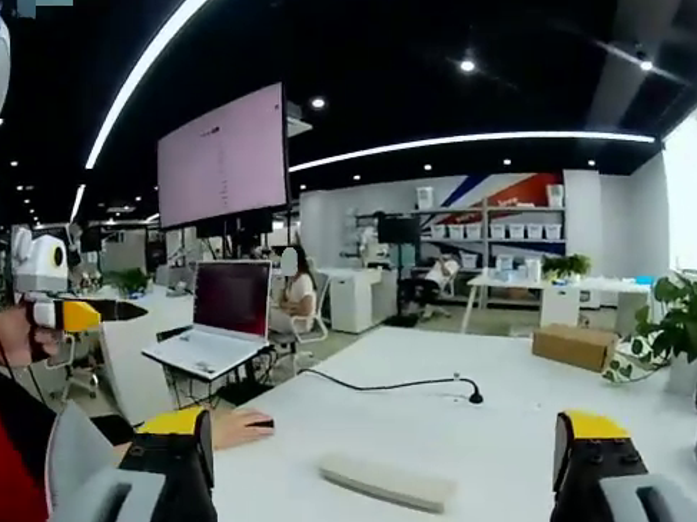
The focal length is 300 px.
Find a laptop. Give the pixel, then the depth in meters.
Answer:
(219,326), 0.913 meters

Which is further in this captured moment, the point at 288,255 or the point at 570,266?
the point at 570,266

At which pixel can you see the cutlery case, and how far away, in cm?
(387,484), 40.1 cm

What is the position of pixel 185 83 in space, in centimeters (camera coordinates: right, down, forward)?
(-175.0, -187.4, 244.1)

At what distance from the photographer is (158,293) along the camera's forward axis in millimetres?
2729

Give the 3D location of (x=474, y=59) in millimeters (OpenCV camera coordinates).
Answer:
(1191, -2062, 2351)

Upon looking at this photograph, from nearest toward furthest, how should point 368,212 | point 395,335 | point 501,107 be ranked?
point 395,335 → point 501,107 → point 368,212

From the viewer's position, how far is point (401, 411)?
25.78 inches

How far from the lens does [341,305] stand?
4044 millimetres

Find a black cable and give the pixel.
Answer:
[398,385]

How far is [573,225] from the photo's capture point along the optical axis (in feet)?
14.618

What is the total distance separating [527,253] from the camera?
487.8cm

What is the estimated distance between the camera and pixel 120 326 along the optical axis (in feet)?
5.223

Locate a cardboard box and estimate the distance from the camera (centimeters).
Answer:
(583, 346), 72.5 centimeters

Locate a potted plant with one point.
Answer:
(694, 322)

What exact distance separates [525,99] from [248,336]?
13.092 ft

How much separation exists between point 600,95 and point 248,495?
174.98 inches

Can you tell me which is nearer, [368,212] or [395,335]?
[395,335]

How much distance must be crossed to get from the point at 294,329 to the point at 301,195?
5372 mm

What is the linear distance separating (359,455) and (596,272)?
5.724m

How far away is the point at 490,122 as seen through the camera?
380.9 centimetres

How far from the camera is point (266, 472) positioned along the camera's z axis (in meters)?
0.437
